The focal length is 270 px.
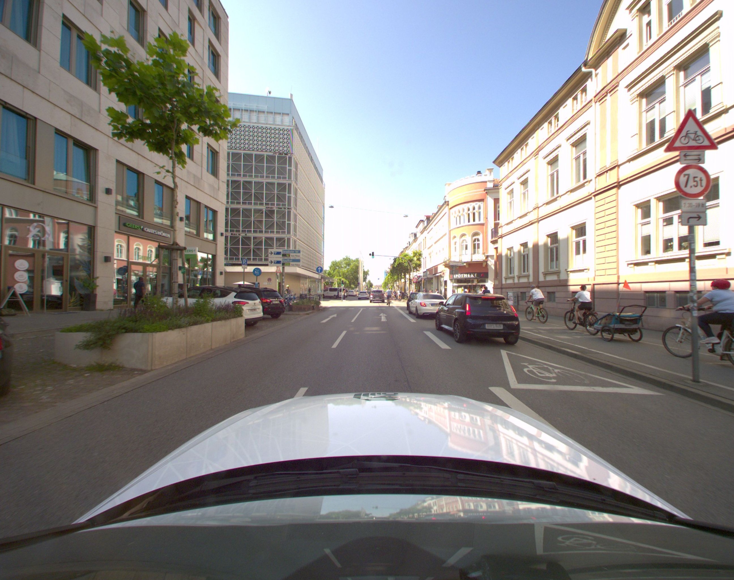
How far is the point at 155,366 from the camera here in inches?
217

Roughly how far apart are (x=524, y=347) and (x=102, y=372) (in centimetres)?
969

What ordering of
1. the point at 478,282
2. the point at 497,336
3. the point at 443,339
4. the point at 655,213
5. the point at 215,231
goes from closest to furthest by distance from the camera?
the point at 497,336 → the point at 443,339 → the point at 655,213 → the point at 215,231 → the point at 478,282

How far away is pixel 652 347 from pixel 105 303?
70.0 ft

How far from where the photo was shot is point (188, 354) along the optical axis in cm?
644

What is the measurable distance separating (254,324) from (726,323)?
13623 mm

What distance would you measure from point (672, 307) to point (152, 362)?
15.2 meters

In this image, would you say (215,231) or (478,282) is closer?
(215,231)

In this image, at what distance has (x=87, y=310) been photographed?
1264 centimetres

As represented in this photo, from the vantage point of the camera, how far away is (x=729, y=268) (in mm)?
7930

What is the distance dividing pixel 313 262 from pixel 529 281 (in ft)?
147

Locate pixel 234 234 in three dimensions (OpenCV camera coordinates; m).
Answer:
(-20.43, -7.84, 40.78)

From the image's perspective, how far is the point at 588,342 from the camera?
26.0 feet

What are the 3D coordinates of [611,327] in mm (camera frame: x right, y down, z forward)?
(7120, 1145, 8172)

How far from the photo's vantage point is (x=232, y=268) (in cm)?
3838

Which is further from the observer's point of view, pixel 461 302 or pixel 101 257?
pixel 101 257

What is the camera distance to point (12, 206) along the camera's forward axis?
10104mm

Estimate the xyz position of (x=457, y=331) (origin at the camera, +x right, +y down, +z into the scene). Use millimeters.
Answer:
(2486, 1243, 7976)

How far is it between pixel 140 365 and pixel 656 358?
1091 cm

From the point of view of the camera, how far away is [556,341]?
316 inches

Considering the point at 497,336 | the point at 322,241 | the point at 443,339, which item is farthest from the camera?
the point at 322,241

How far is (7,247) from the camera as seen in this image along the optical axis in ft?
32.8

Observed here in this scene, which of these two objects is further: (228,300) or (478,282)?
(478,282)
